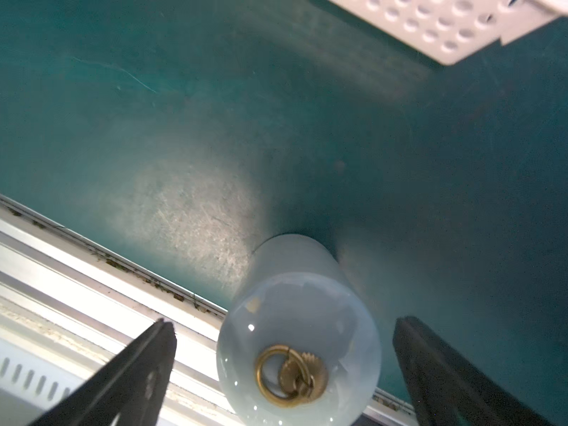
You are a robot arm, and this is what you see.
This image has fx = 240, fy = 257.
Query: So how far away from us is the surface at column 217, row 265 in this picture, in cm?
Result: 20.0
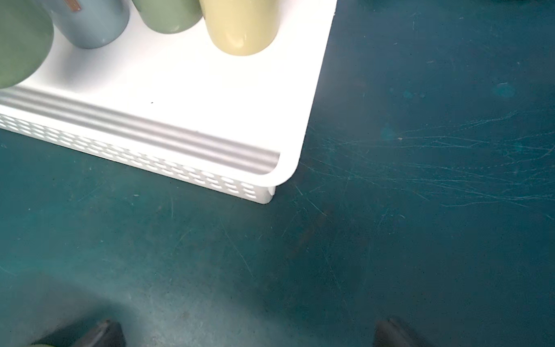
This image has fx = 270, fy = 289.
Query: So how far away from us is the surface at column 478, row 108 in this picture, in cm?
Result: 29.0
